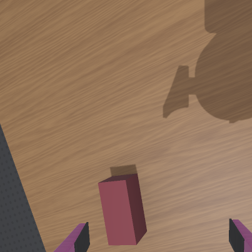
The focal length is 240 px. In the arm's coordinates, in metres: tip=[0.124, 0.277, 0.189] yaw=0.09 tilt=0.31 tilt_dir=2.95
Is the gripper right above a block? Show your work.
Block: pixel (122, 209)
Going straight down, the gripper lands at: (201, 167)
Offset right in the image ≈ -0.081 m
Offset up in the image ≈ -0.042 m
Image right, in the arm's axes = (cos(yaw), sin(yaw)) = (cos(0.09), sin(0.09)) = (0.996, 0.090)
Image up, in the arm's axes = (-sin(yaw), cos(yaw)) = (-0.090, 0.996)
Move = offset right × image right + offset up × image up = -0.081 × (0.996, 0.090) + (-0.042) × (-0.090, 0.996) = (-0.077, -0.049) m
Goal = tip + move = (0.124, 0.277) + (-0.077, -0.049) = (0.047, 0.228) m
Distance to move = √((-0.077)² + (-0.049)²) = 0.091 m
Lined up (within 0.02 m)? 0.091 ≥ 0.02, so no
